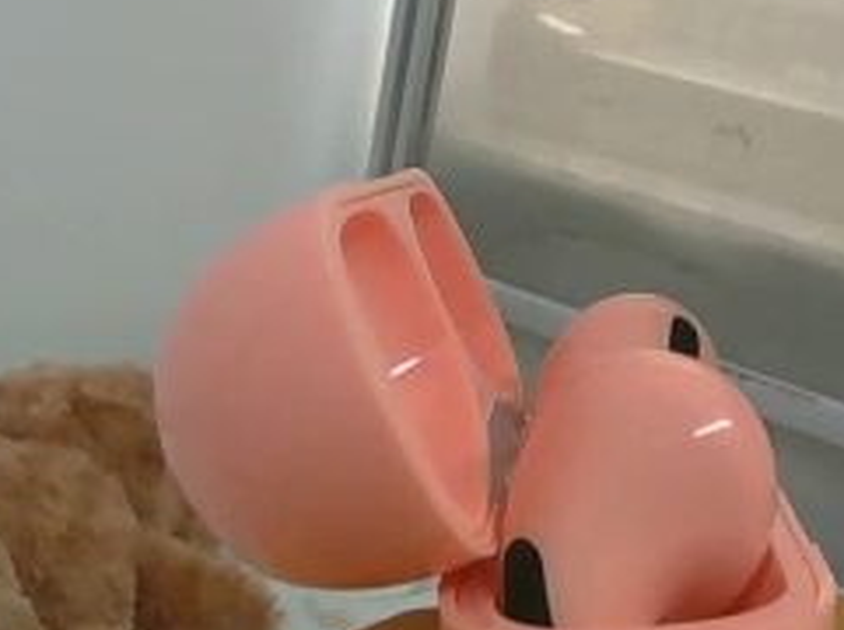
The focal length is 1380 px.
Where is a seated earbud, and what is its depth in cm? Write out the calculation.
Location: (639, 519)
Opposite edges: (513, 488), (775, 488)
Size in pixels = 775 - 513 = 262 px
True size: about 1.4 cm
Distance = focal length * true size / size in pixels = 1380 * 1.4 / 262 = 7.4 cm
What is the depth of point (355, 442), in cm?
7.1
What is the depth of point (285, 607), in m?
0.647
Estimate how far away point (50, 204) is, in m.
0.781
